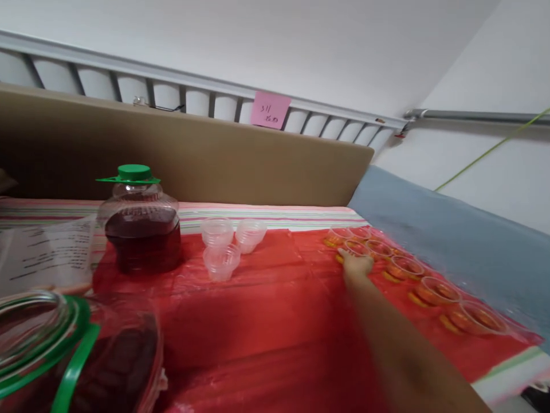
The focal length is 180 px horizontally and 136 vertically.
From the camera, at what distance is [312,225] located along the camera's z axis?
66.8 centimetres

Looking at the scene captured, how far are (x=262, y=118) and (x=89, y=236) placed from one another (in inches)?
29.07

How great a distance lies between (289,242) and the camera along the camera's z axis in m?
0.542

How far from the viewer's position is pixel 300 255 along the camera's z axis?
0.513m

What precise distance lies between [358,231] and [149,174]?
0.609 meters

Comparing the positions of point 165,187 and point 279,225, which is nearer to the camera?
point 279,225

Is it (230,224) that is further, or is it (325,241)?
(325,241)

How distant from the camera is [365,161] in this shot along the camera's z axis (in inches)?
32.70

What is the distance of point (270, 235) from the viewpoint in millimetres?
543

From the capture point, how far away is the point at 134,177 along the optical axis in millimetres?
237

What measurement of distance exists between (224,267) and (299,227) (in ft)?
1.105

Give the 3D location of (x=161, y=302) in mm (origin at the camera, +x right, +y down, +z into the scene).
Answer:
(-205, 230, 304)

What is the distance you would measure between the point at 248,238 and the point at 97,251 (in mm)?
327

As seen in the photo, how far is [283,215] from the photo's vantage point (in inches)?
28.16

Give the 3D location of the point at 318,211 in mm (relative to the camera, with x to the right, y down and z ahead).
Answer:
(190, 29, 835)

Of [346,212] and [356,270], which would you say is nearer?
[356,270]

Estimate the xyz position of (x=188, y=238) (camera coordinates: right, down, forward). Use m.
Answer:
(-0.236, 0.118, 0.469)

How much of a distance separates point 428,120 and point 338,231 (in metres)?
0.908

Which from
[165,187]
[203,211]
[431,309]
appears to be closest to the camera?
[431,309]

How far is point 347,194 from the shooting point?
0.918 meters

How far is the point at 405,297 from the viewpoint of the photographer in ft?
1.520

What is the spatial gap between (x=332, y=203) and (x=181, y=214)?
0.698m

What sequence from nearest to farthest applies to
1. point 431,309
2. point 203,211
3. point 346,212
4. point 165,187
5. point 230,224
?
1. point 230,224
2. point 431,309
3. point 203,211
4. point 165,187
5. point 346,212
